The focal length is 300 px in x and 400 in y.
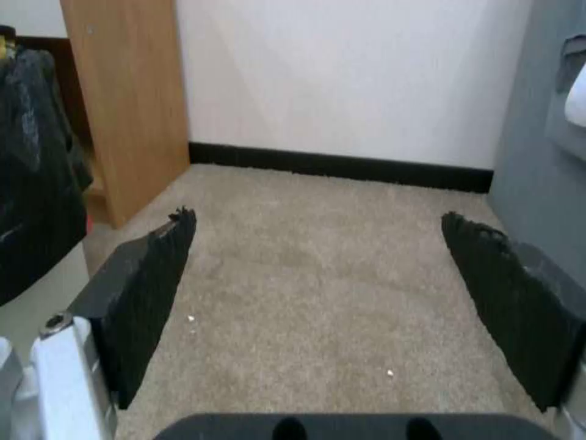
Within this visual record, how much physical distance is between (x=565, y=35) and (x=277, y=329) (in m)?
0.588

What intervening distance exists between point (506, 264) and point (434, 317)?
0.410 metres

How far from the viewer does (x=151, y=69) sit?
69.7 cm

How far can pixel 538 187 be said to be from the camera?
1.685ft

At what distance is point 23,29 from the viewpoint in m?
0.514

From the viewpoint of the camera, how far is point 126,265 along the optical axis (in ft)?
0.274

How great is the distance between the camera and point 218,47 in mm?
782

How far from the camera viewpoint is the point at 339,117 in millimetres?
789

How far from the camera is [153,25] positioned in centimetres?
68.8

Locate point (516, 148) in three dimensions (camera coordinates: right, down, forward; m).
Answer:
(0.457, -0.112, 0.608)

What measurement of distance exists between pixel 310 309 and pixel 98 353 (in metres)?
0.415

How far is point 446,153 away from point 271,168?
1.547 ft

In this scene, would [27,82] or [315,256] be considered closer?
[27,82]

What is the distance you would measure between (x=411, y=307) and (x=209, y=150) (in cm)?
66.1

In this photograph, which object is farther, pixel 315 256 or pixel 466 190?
pixel 466 190

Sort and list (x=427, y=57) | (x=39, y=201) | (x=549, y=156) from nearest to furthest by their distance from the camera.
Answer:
(x=39, y=201) < (x=549, y=156) < (x=427, y=57)

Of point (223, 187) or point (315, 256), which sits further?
point (223, 187)

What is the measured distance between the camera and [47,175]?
31.3 centimetres

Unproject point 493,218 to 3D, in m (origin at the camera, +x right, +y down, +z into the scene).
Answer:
(0.460, -0.004, 0.682)

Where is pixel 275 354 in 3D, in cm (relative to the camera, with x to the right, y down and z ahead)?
(-2.5, 13.7, 40.7)

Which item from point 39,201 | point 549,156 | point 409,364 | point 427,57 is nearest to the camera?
point 39,201

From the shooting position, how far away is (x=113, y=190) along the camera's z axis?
2.014 ft

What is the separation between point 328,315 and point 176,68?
0.644 meters
